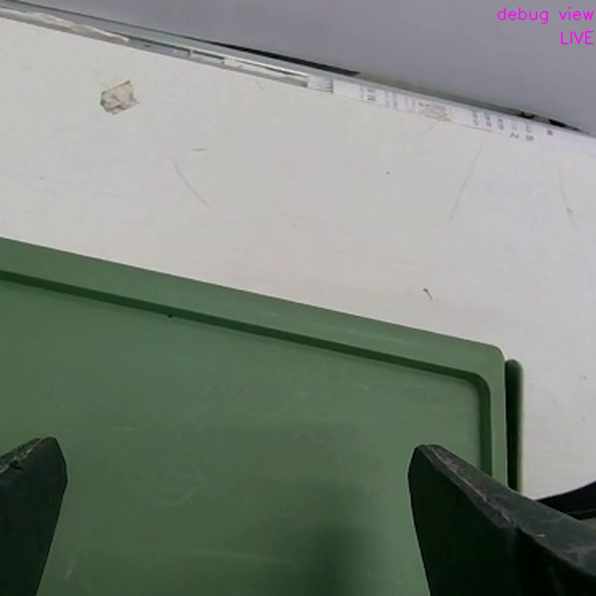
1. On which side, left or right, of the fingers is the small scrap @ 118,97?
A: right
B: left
B
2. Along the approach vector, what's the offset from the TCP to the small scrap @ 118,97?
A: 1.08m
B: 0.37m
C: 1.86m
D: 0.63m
B
